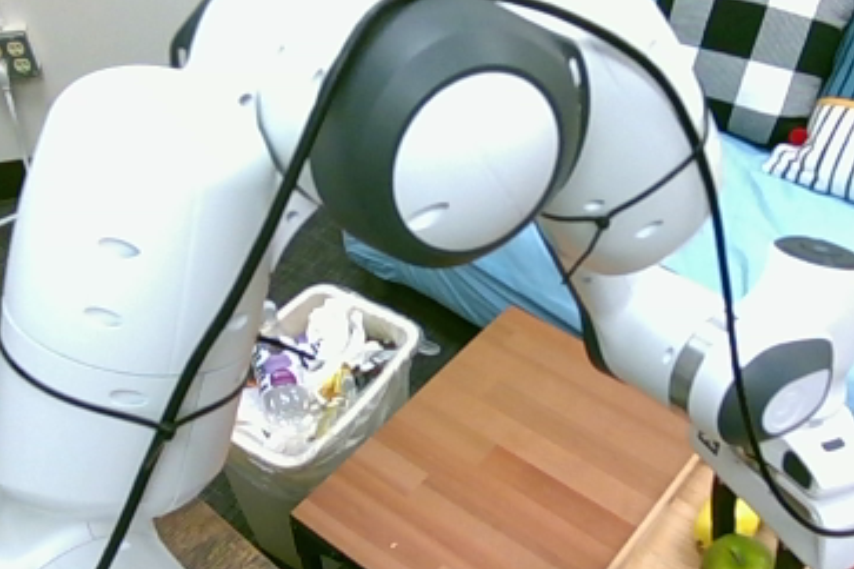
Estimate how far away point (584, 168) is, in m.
0.450
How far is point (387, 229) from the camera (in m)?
0.348
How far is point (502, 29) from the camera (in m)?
0.338
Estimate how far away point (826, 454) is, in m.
0.714
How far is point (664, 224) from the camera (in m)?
0.482
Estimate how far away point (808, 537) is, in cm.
74.6
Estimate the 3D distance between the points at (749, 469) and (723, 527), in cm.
9.7
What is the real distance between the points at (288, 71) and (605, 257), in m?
0.219
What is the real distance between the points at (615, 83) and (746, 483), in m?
0.496
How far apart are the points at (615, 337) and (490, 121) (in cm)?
40.0
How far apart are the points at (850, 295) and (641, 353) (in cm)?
15.4
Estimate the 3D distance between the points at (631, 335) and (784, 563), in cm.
26.5
